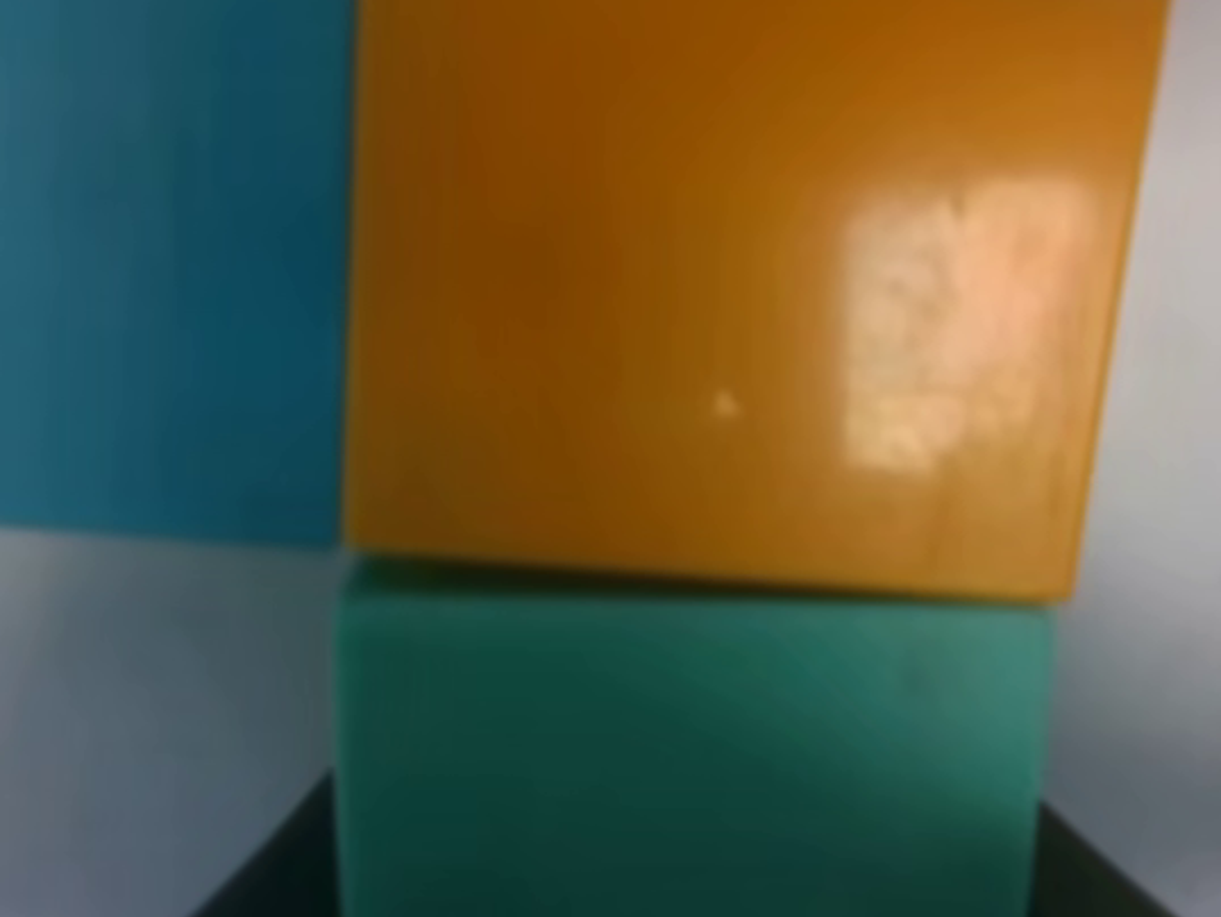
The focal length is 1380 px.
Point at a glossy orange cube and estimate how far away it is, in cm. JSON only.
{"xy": [745, 187], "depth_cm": 7.1}
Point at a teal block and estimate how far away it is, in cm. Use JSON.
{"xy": [609, 784], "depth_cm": 7.8}
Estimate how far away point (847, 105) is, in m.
0.07
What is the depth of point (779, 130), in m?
0.07
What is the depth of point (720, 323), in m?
0.07
